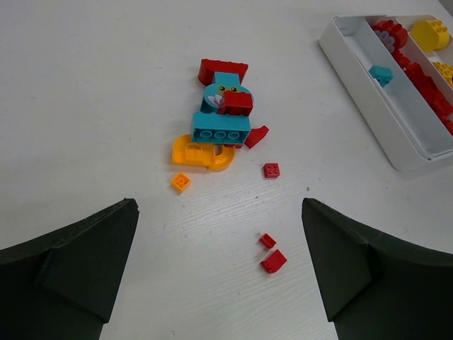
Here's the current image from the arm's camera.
Sorting the tiny red brick seen at (266, 240) and the small orange lego seen at (181, 180) by pixel row counted from the top, smallest first, which ends up first in the list: the small orange lego seen at (181, 180) or the tiny red brick seen at (266, 240)?
Answer:
The small orange lego.
If you listed the objects in the order a Hebrew reader scans a line, which comes last, the tiny red brick seen at (266, 240) or the small orange lego seen at (181, 180)?
Answer:
The small orange lego.
If the photo is flipped horizontally, on which side of the small orange lego seen at (181, 180) would the tiny red lego seen at (276, 260) appear: right or left?
Answer:
Left.
